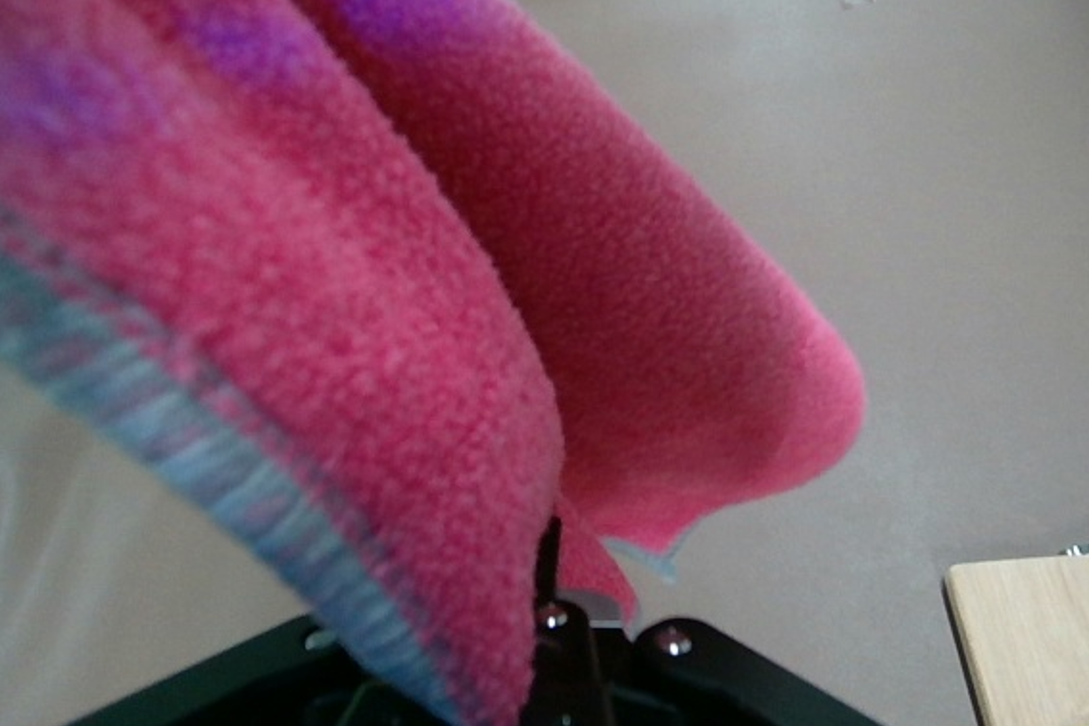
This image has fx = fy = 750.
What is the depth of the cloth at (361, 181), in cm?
9.2
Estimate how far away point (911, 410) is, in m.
0.455
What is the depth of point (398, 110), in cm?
10.2
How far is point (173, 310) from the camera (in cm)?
7.2
